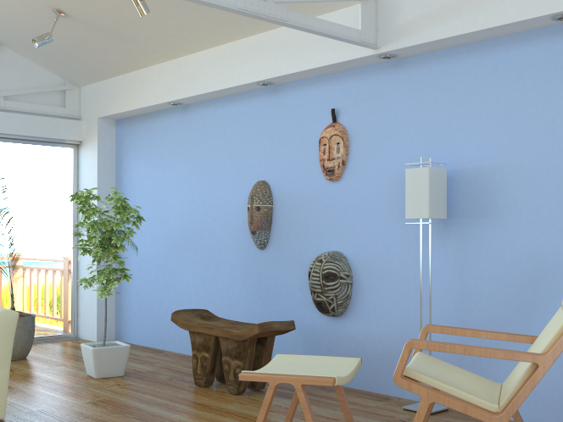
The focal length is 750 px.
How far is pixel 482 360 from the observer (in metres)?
4.36

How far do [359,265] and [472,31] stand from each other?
5.64ft

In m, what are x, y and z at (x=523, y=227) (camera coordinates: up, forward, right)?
(-0.09, 4.19, 1.36)

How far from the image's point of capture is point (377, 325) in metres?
4.97

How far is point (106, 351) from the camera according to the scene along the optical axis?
5.47 metres

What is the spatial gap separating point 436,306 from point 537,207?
90cm

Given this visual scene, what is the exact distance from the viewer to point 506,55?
4.31 m

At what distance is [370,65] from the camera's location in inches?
200

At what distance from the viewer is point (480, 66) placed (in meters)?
4.44

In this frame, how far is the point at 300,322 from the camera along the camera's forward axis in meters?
5.52

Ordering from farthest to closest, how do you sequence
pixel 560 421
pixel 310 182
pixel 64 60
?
pixel 64 60 → pixel 310 182 → pixel 560 421

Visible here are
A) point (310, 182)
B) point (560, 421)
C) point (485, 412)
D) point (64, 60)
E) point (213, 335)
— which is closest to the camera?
point (485, 412)

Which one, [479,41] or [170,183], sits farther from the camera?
[170,183]

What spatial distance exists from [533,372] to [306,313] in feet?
8.49

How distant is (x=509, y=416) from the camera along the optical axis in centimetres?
301

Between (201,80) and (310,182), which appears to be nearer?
(310,182)

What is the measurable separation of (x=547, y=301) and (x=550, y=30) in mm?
1485

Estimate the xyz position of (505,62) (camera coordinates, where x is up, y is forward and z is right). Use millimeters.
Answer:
(853, 4310, 1287)

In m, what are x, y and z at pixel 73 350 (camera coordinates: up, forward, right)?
(-1.27, 6.84, -1.89)

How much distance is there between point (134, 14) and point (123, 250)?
1.83 m

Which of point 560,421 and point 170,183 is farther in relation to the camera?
point 170,183

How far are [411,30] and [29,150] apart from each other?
4.35m

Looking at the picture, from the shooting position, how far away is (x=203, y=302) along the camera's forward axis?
6.43m
